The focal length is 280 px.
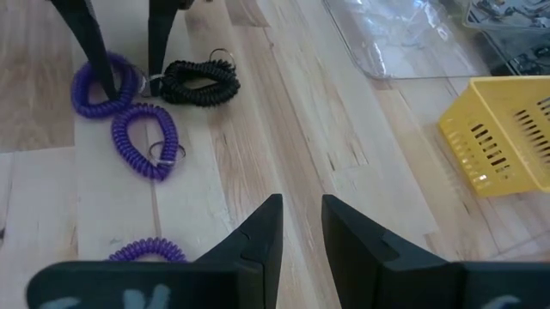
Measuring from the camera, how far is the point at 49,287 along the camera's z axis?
0.118 feet

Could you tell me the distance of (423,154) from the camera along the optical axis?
274mm

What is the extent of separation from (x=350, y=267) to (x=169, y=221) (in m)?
0.133

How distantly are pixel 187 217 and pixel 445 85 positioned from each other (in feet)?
1.091

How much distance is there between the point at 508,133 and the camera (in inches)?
13.07

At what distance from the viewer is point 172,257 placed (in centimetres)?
16.2

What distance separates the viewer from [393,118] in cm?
28.3

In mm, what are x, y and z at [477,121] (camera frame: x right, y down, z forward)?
(184, -31, 254)

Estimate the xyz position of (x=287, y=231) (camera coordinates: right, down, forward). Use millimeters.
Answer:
(7, 54, 197)

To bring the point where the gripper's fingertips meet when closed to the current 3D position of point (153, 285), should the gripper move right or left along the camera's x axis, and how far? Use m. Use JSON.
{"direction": "left", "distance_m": 0.027}

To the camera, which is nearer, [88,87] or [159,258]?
[159,258]

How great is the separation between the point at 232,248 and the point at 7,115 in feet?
0.650

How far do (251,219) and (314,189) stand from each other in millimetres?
143

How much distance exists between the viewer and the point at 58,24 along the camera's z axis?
0.695 feet

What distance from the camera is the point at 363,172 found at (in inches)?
9.52

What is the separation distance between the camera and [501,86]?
0.923 feet

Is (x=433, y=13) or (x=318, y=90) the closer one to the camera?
(x=318, y=90)

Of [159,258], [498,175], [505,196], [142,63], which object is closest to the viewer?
[159,258]

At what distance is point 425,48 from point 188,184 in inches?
13.53

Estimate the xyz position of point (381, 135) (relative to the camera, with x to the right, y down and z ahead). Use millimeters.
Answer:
(101, -19, 268)

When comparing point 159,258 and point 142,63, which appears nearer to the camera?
point 159,258

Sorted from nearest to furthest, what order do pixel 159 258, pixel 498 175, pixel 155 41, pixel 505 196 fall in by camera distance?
pixel 159 258 → pixel 155 41 → pixel 498 175 → pixel 505 196

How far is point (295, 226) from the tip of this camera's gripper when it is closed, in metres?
0.097

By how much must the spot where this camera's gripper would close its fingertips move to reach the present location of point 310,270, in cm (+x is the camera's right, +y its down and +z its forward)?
(1.2, 6.0, 8.1)

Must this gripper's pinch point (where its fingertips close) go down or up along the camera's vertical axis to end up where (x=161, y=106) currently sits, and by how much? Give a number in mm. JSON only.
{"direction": "up", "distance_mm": 55}

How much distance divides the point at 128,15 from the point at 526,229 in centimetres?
42.1

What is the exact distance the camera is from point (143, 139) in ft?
0.631
